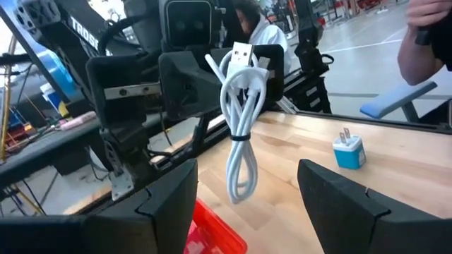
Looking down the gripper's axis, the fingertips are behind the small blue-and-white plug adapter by eighteen centimetres.
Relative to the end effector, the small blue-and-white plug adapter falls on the right.
